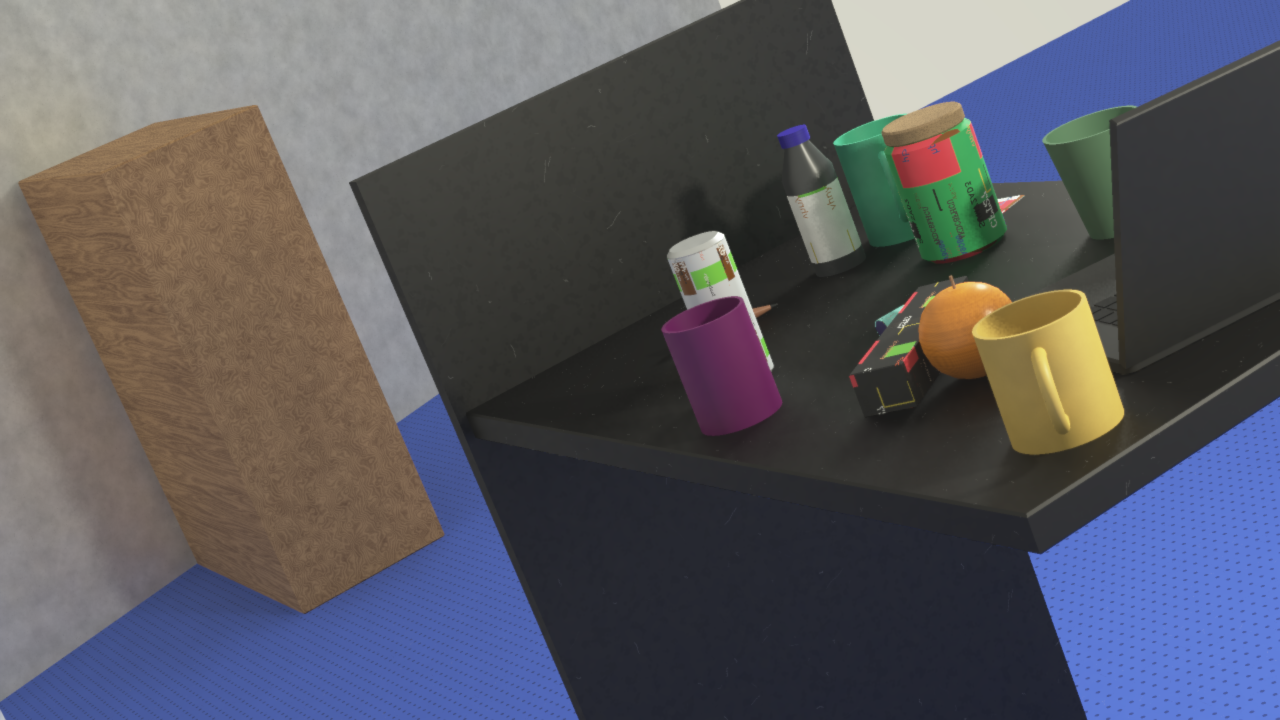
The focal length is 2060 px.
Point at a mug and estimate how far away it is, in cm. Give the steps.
Location: (1048, 372)
Opposite edges: (993, 392), (1104, 353)
Apparent size = √((1104 - 993)² + (392 - 353)²) = 118 px
Physical size ≈ 7.9 cm
Depth = focal length · physical size / apparent size = 2060 · 7.9 / 118 = 137.9 cm
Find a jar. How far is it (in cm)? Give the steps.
Location: (943, 183)
Opposite edges: (918, 110), (968, 256)
Apparent size = √((968 - 918)² + (256 - 110)²) = 154 px
Physical size ≈ 14.3 cm
Depth = focal length · physical size / apparent size = 2060 · 14.3 / 154 = 191.3 cm
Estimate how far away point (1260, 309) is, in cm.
149.8
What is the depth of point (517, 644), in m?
3.871
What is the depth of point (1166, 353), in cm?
147.8
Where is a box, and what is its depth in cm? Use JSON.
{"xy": [898, 360], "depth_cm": 158.2}
